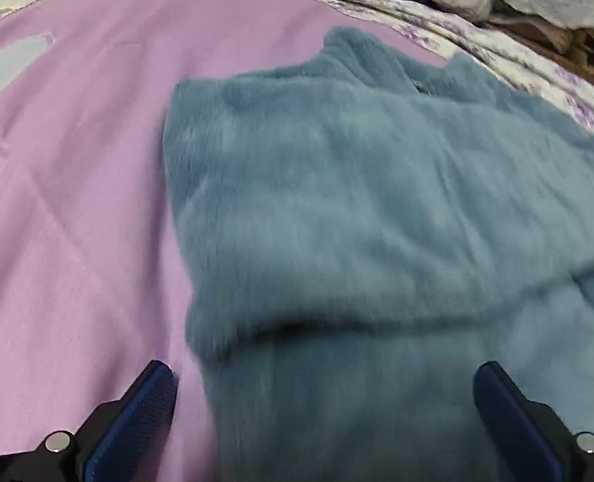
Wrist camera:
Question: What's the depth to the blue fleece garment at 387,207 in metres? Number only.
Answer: 0.133

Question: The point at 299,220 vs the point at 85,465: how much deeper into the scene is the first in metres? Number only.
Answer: 0.066

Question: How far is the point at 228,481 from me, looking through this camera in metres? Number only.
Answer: 0.081

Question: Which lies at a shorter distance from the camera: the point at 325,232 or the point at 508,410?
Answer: point at 508,410

